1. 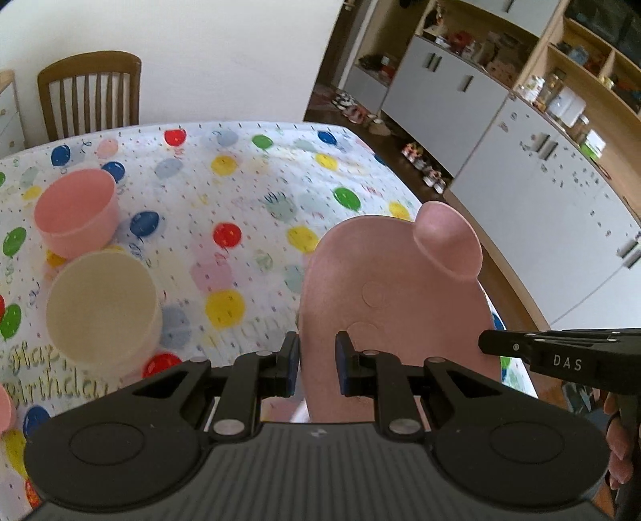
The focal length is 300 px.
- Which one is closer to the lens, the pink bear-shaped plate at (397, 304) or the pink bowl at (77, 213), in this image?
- The pink bear-shaped plate
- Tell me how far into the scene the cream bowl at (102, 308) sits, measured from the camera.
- Around 9.0 inches
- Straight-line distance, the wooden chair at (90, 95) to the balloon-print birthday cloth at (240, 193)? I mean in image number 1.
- Around 37.2 inches
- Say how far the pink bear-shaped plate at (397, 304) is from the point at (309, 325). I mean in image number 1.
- Around 2.9 inches
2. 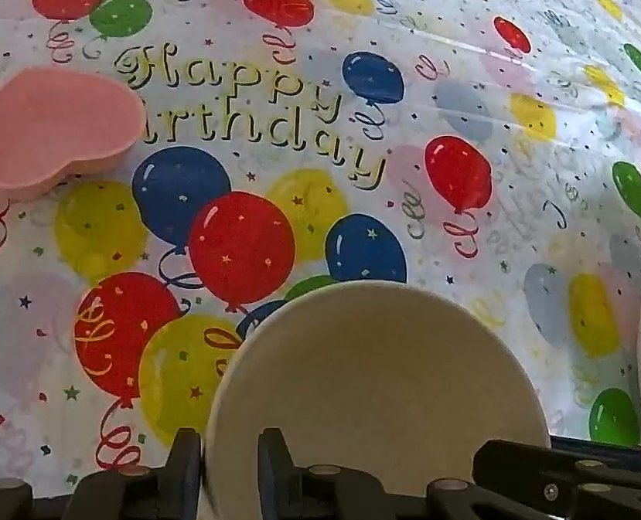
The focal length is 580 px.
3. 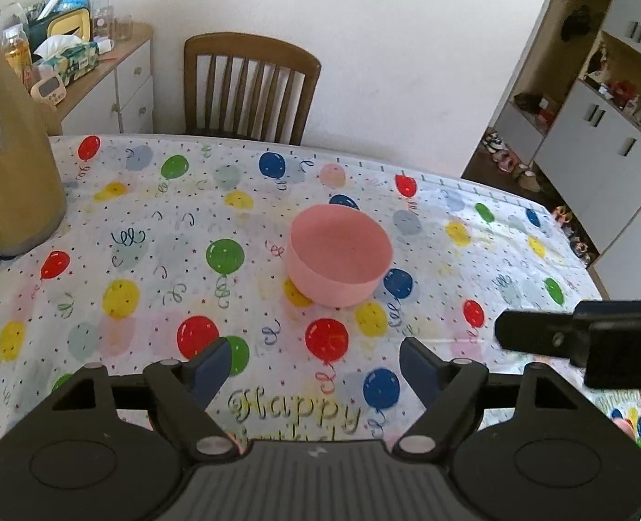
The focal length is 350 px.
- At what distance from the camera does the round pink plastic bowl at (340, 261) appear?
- Around 15.2 inches
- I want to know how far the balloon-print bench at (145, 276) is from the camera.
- Around 13.3 inches
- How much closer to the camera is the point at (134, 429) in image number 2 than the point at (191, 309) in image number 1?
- 3.6 inches
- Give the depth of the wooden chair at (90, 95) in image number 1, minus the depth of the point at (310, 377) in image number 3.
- 16.0 inches
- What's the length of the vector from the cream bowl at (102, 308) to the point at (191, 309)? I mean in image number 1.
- Around 3.7 inches
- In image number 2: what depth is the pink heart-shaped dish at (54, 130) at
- Around 8.6 inches
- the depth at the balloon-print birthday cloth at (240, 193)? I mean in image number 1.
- Around 15.9 inches
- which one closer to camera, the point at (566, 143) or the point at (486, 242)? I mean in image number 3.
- The point at (486, 242)
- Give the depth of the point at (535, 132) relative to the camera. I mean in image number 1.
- Around 52.4 inches
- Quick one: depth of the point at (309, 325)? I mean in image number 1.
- Around 6.5 inches
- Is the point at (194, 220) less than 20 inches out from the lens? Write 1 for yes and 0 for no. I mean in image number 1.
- 1
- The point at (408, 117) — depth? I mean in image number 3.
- Around 47.4 inches
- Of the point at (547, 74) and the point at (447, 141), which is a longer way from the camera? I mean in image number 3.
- The point at (547, 74)
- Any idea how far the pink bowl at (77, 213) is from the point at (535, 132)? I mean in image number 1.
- Around 81.9 inches
